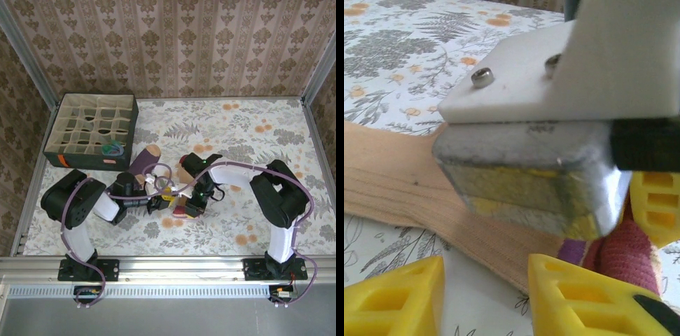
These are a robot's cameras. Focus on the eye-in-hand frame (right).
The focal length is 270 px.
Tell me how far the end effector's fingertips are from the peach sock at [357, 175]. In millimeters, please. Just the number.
111
